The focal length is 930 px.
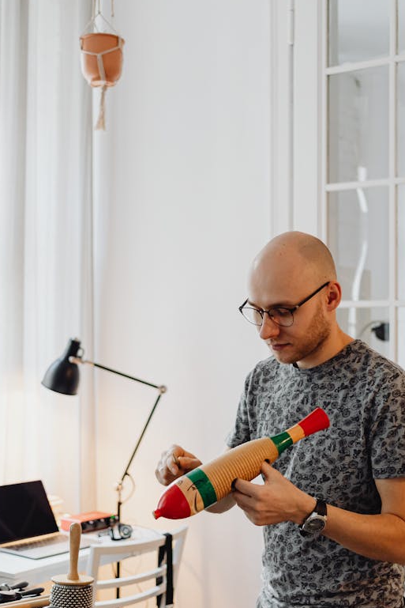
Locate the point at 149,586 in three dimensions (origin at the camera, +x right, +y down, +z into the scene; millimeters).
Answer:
(-224, 1194, 3898)

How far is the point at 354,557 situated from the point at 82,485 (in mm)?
2185

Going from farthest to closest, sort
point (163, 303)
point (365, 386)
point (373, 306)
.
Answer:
point (163, 303) > point (373, 306) > point (365, 386)

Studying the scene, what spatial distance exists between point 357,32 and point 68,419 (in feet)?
6.11

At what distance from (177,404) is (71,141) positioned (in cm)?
116

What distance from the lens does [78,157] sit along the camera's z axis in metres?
3.87

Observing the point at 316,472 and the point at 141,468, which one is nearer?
the point at 316,472

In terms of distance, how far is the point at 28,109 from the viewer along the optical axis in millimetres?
3715

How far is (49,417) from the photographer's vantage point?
146 inches

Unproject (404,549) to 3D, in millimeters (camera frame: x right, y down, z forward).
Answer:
(372, 451, 1687)

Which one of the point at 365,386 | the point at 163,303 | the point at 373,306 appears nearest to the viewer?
the point at 365,386

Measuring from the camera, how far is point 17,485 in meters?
3.18

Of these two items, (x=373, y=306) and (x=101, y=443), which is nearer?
(x=373, y=306)

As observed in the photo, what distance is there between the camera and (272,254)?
1.84 metres

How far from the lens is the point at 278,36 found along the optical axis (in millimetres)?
3463

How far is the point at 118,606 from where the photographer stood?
9.15 feet

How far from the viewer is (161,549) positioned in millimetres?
2998

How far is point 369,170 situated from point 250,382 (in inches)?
57.3

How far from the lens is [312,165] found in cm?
338

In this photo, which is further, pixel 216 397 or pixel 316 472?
pixel 216 397

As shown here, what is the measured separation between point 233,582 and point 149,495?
20.4 inches

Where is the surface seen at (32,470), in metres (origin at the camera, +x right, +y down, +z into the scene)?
(-0.67, 0.66, 3.67)

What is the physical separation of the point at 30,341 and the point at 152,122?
1036 millimetres
